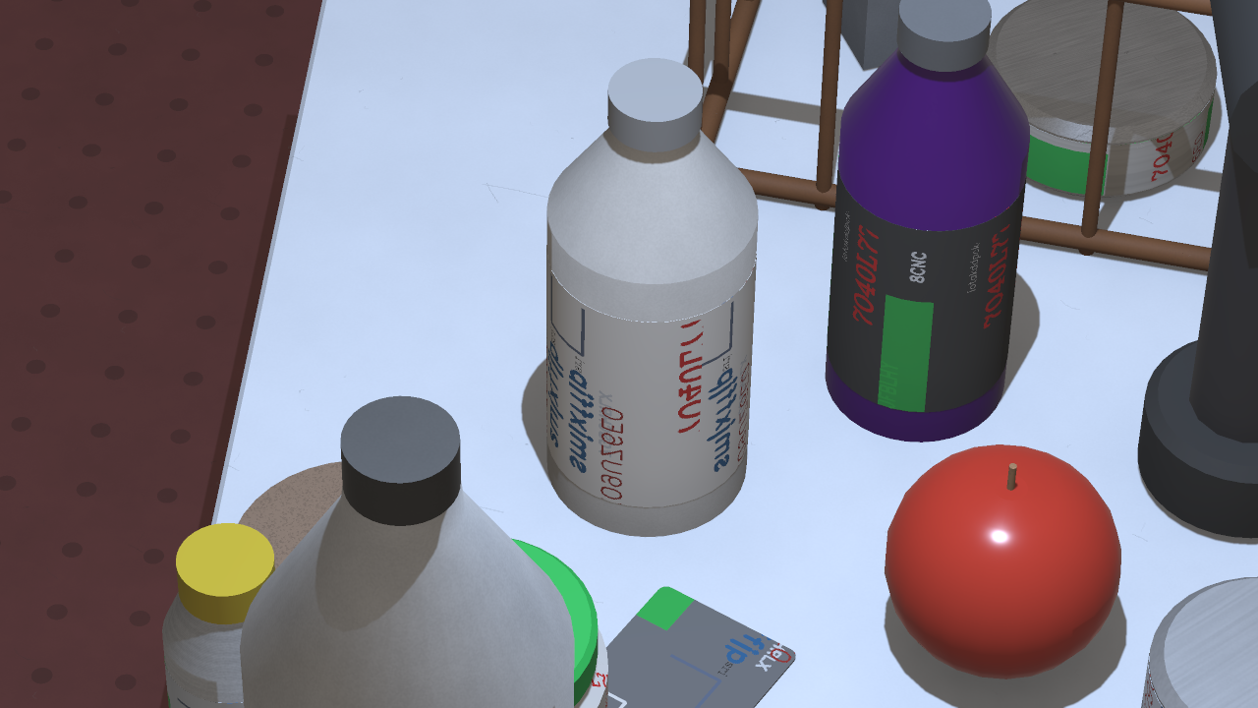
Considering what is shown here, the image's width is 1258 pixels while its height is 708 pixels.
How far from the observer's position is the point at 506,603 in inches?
45.76

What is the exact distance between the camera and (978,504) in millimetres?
1448

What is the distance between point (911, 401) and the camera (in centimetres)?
154.8

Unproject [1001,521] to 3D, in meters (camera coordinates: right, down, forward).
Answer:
(0.119, 0.053, 1.443)

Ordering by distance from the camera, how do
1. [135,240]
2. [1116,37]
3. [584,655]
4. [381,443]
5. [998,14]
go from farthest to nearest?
1. [135,240]
2. [998,14]
3. [1116,37]
4. [584,655]
5. [381,443]

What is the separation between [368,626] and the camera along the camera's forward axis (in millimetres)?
1149

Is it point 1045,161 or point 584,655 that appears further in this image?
point 1045,161

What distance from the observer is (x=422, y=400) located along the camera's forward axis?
1143mm

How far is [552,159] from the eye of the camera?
1.66 m

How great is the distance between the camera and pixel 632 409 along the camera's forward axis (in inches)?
58.50

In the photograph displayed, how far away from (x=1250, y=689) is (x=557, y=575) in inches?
8.26

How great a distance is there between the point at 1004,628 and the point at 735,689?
0.10 metres

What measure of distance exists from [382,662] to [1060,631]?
36.0 cm

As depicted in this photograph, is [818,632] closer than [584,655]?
No

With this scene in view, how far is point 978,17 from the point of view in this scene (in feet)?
4.79

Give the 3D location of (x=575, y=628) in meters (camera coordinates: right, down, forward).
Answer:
(-0.016, 0.082, 1.350)

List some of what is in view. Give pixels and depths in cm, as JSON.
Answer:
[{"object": "can", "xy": [1144, 96], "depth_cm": 163.5}]

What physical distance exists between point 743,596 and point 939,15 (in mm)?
207
